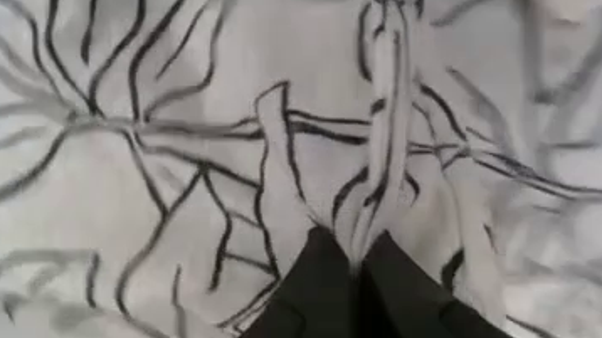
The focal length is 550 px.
Prompt: Is it pixel (68, 179) or pixel (384, 274) that's farther from the camera? Tell me briefly.
Response: The farther one is pixel (68, 179).

Prompt: How far does pixel (84, 128) lie from the point of view of this shot? Roughly is fine. Tell me briefly.
Response: Approximately 148 millimeters.

Prompt: I want to know how far pixel (110, 185) is from pixel (543, 116). Roughly is fine. Tell me briefly.
Response: It's about 125 millimeters.

Prompt: Guess how far pixel (543, 116) is from the lens. Roughly is fine. Tell me briefly.
Response: 157 millimeters or so.

Prompt: What's the depth to pixel (426, 300)? Roughly is fine. Tell me briefly.
Response: 74 millimeters.

Prompt: Hey, which is nearer the camera, pixel (110, 185) or pixel (295, 335)? Tell me briefly.
Response: Pixel (295, 335).

